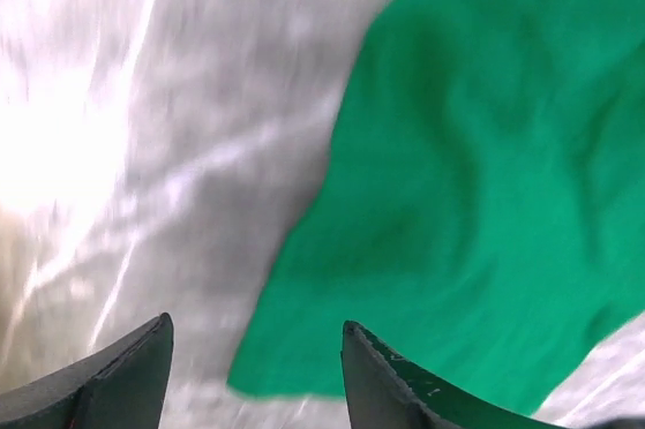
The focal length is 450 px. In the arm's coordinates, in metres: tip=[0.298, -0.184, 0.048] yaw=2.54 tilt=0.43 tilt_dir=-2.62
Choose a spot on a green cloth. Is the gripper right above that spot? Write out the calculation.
Green cloth: pixel (472, 228)
Going straight down, the gripper lands at: (242, 276)
Error right in the image ≈ 0.093 m
Error up in the image ≈ 0.017 m
Image right, in the arm's axes = (cos(yaw), sin(yaw)) = (cos(2.54), sin(2.54)) = (-0.824, 0.566)
Image up, in the arm's axes = (-sin(yaw), cos(yaw)) = (-0.566, -0.824)
Move = error right × image right + error up × image up = 0.093 × (-0.824, 0.566) + 0.017 × (-0.566, -0.824) = (-0.086, 0.039) m
Goal = tip + move = (0.298, -0.184) + (-0.086, 0.039) = (0.212, -0.145) m
Length of the move = √((-0.086)² + 0.039²) = 0.094 m
Lined up (within 0.02 m)? 0.094 ≥ 0.02, so no
